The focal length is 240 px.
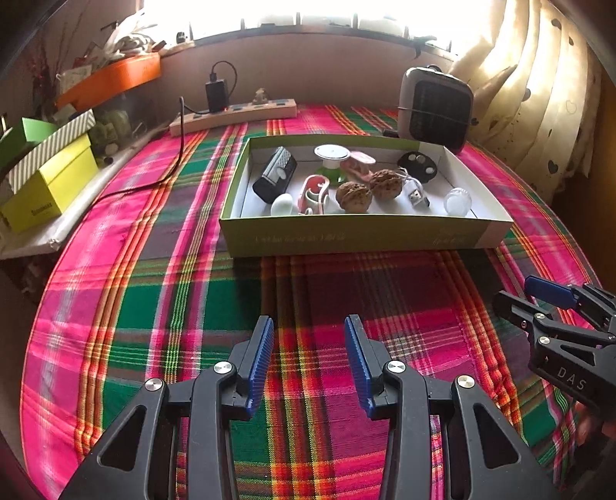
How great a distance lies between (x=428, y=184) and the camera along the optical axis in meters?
0.23

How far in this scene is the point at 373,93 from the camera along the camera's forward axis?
483 millimetres

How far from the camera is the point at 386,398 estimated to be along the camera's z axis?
2.59 inches

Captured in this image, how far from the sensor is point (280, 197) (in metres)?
0.17

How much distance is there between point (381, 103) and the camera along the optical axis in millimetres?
502

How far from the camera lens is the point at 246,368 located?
0.08 meters

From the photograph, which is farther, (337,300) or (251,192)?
(251,192)

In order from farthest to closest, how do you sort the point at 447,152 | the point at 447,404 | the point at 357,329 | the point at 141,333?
the point at 447,152
the point at 141,333
the point at 357,329
the point at 447,404

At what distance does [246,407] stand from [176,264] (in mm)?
135

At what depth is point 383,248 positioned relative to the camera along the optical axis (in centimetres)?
16.4

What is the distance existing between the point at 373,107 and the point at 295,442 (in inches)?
25.44

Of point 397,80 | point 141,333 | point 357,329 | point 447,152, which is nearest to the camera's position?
point 357,329

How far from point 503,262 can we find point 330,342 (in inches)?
7.12

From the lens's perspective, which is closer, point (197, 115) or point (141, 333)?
point (141, 333)

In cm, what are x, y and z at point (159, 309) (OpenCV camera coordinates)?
(-10.2, 3.3, 13.7)

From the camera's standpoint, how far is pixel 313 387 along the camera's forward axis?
0.11 meters

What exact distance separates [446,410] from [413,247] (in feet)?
0.41

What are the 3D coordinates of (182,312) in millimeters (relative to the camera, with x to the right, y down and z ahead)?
(-82, 33, 138)

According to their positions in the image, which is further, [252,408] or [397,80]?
[397,80]

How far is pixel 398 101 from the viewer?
0.49 m

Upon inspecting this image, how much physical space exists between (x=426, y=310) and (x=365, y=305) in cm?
4.2

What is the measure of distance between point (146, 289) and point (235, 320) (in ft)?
0.26

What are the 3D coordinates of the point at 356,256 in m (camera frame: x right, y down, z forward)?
(0.035, -0.003, 0.167)
